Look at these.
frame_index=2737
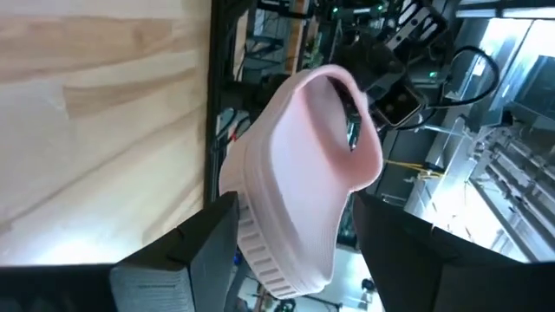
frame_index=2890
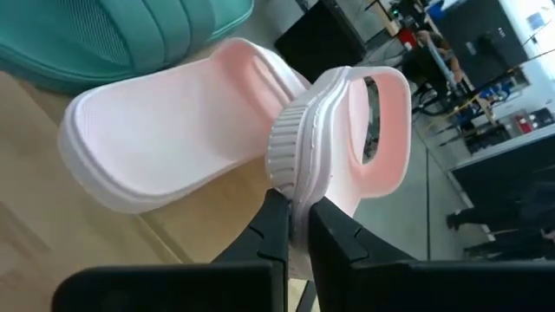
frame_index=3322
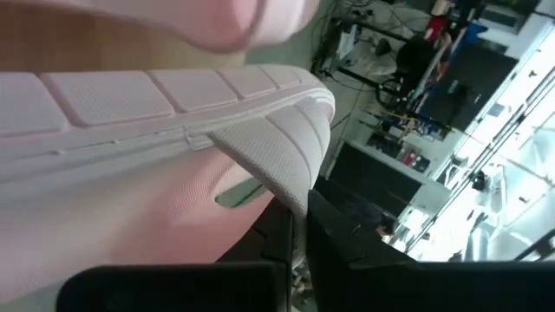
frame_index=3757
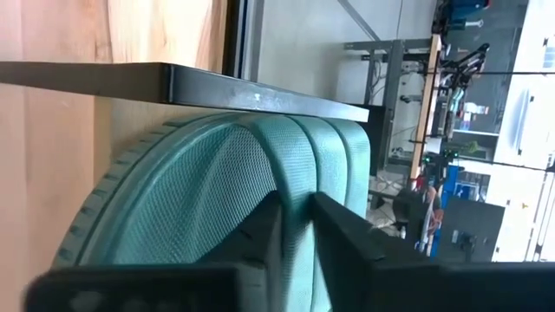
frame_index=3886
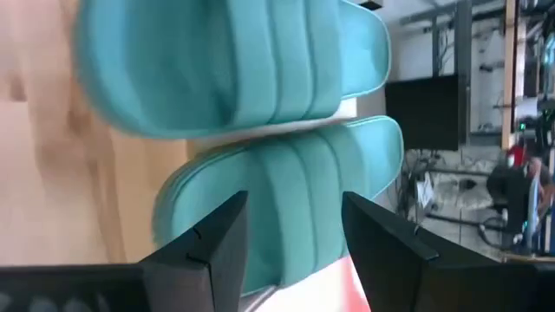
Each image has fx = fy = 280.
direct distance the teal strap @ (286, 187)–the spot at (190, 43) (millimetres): 93
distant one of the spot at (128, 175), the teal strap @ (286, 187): spot at (128, 175)
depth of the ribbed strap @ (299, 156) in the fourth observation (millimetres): 105
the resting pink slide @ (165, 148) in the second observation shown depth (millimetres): 162
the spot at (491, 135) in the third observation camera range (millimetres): 3871
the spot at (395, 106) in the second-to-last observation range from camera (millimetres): 2479
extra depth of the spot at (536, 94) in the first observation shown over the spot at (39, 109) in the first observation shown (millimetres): 1973
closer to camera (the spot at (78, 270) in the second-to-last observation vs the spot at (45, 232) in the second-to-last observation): spot at (78, 270) in the second-to-last observation
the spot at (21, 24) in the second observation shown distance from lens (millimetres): 136
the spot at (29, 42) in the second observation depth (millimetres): 137
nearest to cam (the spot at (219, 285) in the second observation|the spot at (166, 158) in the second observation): spot at (219, 285) in the second observation
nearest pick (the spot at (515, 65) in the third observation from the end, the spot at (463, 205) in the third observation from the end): spot at (515, 65) in the third observation from the end
